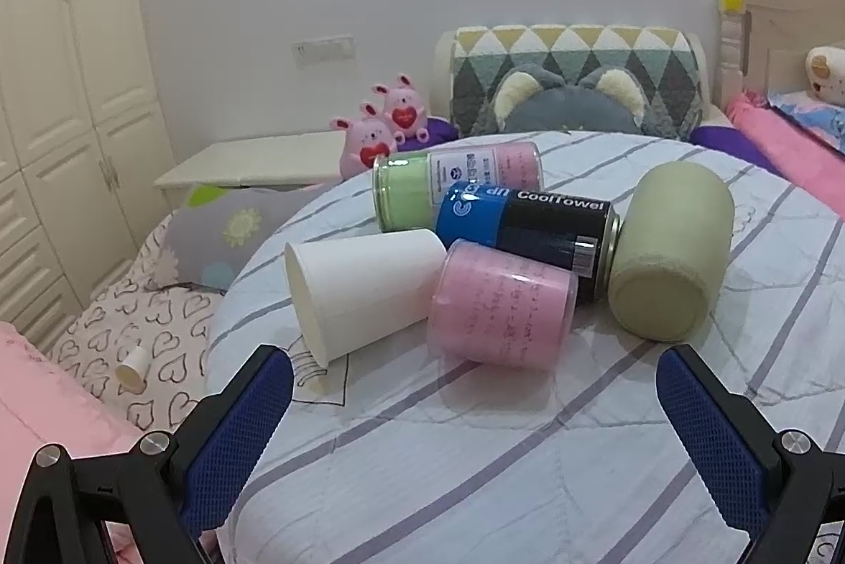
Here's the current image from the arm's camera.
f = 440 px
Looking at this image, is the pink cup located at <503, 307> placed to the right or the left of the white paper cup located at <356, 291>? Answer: right
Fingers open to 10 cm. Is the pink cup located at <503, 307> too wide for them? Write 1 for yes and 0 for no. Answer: 0
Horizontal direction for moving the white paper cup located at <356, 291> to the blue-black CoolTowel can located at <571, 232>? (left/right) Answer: right
